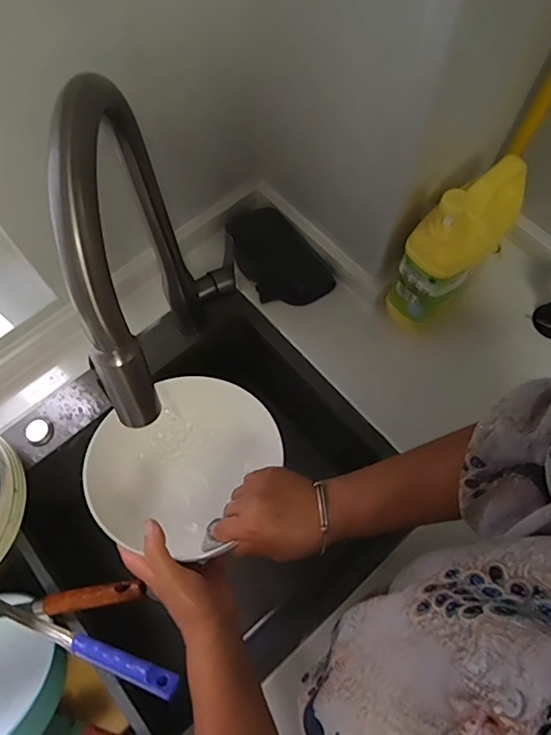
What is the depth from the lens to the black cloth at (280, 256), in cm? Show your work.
Edges: (244, 210), (307, 305)
Physical size across the view: about 16.6 cm
Size in pixels = sqrt((307 - 244)^2 + (305 - 210)^2) = 114 px
Focal length: about 500 px
Distance = focal length * physical size / size in pixels = 500 * 16.6 / 114 = 72.8 cm
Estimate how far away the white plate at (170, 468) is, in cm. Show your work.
Edges: (83, 466), (283, 466)
Physical size across the view: about 23.0 cm
Size in pixels = 283 - 83 = 200 px
Distance = focal length * physical size / size in pixels = 500 * 23.0 / 200 = 57.5 cm
